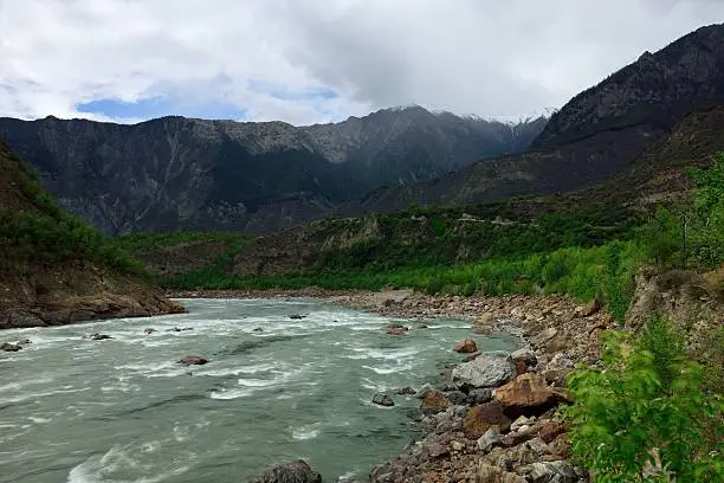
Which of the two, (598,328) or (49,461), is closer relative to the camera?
(49,461)

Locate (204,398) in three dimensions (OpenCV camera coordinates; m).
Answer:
(-5.73, 5.68, 19.92)

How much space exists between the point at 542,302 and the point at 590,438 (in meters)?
42.1

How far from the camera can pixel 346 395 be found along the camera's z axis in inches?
794

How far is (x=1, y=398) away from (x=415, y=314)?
37794mm

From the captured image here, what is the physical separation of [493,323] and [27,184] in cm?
4966

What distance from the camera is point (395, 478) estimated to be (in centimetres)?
1203

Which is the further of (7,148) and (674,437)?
(7,148)

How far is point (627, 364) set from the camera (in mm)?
6113

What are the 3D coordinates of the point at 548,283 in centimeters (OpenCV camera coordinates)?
(1698, 383, 5006)

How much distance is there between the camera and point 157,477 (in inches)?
498

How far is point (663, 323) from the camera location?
35.5ft

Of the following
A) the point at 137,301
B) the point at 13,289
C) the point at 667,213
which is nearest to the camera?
the point at 667,213

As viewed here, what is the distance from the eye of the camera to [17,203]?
54219 millimetres

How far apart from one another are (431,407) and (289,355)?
42.5ft

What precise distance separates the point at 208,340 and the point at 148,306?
77.6 ft

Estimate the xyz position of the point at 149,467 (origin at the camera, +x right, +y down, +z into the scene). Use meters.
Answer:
(-5.14, 5.46, 13.30)

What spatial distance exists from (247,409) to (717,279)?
50.7 feet

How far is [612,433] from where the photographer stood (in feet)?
17.9

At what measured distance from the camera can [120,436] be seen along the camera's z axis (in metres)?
15.6

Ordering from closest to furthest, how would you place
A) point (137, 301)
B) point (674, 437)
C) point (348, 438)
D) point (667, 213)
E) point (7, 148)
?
point (674, 437)
point (348, 438)
point (667, 213)
point (137, 301)
point (7, 148)

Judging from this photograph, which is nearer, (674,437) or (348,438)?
(674,437)

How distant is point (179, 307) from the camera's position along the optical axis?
60469 millimetres
